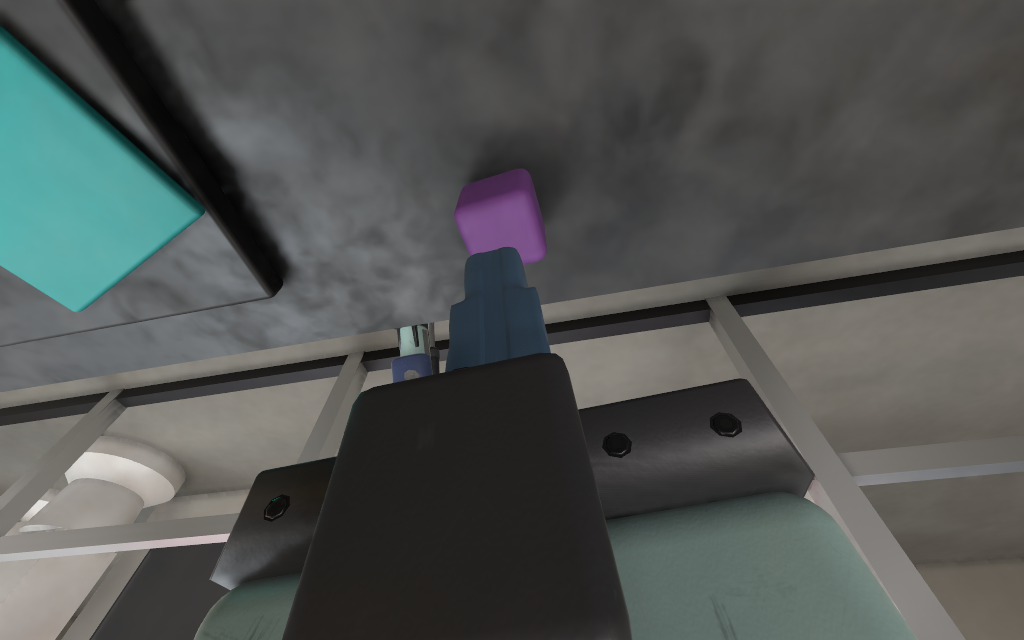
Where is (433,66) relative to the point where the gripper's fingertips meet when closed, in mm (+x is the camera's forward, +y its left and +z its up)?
(32, 32, 103)

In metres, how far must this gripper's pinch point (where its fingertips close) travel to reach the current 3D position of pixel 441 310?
0.129

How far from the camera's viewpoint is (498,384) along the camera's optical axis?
0.175 feet

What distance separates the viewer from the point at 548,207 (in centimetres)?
23.1

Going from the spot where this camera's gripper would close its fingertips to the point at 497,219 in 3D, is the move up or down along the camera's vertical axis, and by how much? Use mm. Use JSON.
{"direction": "up", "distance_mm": 33}

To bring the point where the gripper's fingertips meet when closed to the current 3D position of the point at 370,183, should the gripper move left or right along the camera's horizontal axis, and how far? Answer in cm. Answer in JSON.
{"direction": "left", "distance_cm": 7.4}

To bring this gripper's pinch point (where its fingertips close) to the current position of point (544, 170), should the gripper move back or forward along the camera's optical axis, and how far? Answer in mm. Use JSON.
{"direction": "forward", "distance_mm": 61}

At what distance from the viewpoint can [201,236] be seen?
22.6cm

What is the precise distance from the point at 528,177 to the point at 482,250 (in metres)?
0.044

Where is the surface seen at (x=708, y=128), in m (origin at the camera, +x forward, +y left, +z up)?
(0.204, -0.099, 0.097)

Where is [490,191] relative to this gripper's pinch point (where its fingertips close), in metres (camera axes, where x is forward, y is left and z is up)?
(0.040, 0.006, 0.048)

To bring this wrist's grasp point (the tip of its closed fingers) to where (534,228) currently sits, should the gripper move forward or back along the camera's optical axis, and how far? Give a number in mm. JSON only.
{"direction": "forward", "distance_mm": 40}

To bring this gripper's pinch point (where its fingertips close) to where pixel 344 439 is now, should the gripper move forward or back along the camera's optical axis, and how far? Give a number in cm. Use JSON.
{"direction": "back", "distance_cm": 10.5}

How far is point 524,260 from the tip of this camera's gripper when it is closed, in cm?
5.4

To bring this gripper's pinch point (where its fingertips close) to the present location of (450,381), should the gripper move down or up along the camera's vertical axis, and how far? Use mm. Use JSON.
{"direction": "down", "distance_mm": 24}

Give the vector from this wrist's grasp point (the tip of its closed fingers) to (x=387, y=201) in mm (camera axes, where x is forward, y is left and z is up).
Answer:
(73, 66, 52)

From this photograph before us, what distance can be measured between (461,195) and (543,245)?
50 millimetres

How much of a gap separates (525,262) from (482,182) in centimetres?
4.8

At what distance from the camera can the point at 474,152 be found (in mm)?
213

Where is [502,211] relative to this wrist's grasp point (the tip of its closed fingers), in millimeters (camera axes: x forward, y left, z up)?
(33, -1, 36)
